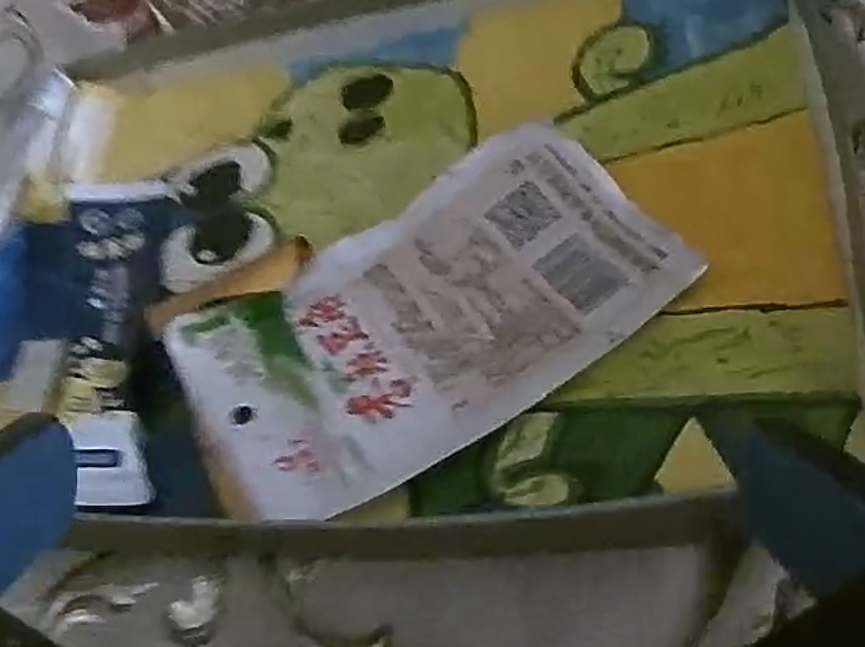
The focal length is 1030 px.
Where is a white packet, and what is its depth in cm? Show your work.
Location: (504, 258)
Endpoints: (216, 459), (630, 197)
Size in pixels = sqrt((630 - 216)**2 + (459 - 197)**2) = 490 px
Actual size ~ 16.1 cm
Distance from the camera = focal length * actual size / size in pixels = 1030 * 16.1 / 490 = 33.8 cm
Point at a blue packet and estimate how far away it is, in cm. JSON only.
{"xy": [106, 275], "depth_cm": 40.9}
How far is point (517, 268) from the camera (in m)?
0.339
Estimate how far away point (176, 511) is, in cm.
30.6
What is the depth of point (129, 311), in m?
0.385
